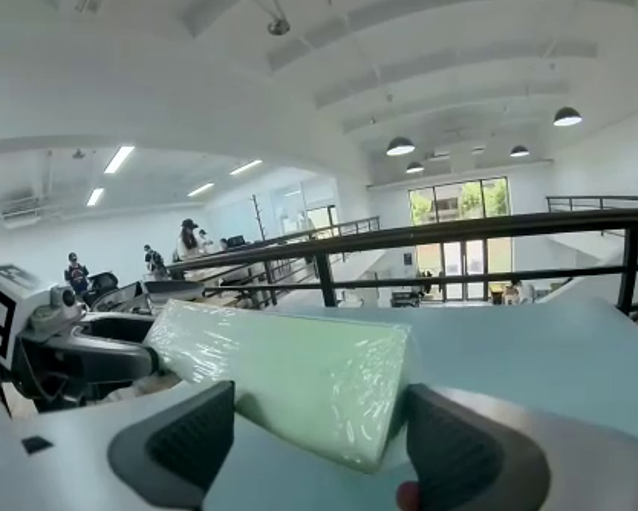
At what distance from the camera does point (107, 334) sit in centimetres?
18.1

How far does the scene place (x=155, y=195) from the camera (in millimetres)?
5487

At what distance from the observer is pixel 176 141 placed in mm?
2006

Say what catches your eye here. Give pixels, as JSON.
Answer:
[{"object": "box", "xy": [302, 378]}]

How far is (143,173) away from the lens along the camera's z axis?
5.019 m

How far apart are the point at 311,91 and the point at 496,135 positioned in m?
5.062

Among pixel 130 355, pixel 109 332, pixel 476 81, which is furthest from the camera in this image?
pixel 476 81

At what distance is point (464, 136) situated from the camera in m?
5.355

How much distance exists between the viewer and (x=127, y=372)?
0.428 feet

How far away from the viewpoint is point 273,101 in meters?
3.437

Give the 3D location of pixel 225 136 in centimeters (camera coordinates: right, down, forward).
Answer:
(-115.7, -149.7, 260.9)

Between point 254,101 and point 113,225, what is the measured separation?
484.4 centimetres

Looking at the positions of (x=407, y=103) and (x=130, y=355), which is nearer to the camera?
(x=130, y=355)

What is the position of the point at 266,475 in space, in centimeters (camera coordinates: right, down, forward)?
(-8.0, 33.8, 26.3)

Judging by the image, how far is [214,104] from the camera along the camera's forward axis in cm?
246.1

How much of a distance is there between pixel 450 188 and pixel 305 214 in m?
4.438

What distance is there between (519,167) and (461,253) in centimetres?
333.1

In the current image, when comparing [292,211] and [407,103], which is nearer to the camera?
[407,103]
